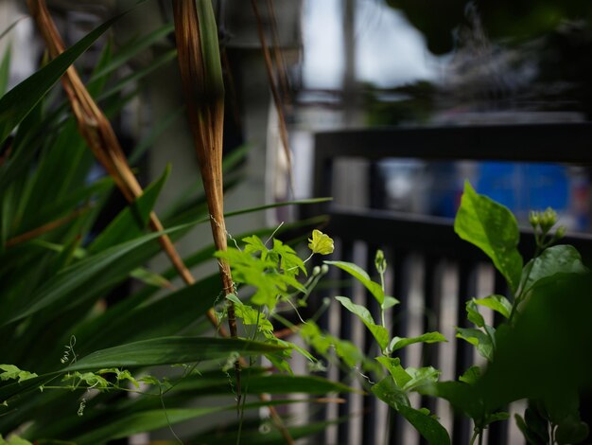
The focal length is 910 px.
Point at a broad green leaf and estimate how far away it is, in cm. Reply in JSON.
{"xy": [167, 352], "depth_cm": 79.1}
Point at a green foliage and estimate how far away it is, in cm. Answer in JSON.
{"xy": [360, 278], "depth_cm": 83.9}
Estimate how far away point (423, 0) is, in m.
0.486
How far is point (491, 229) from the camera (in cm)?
83.0
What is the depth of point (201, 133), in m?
0.763
